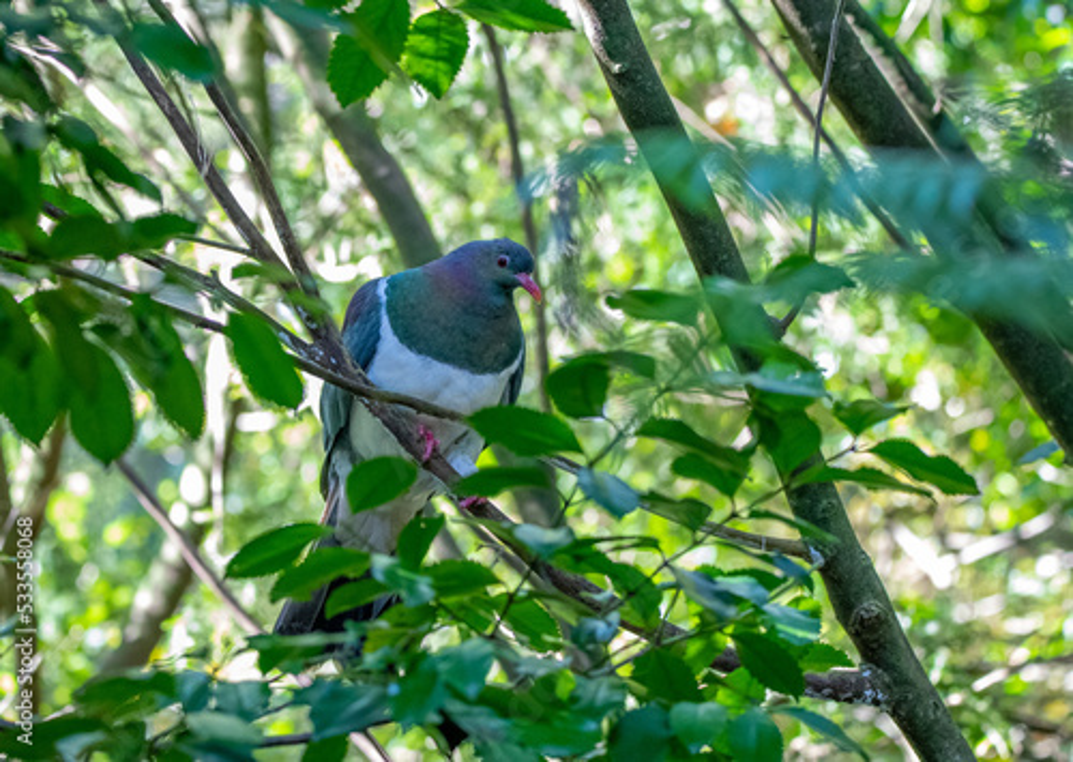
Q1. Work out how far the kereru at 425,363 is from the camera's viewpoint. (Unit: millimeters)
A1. ~1612mm

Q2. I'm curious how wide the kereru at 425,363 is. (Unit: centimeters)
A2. ~16.3cm

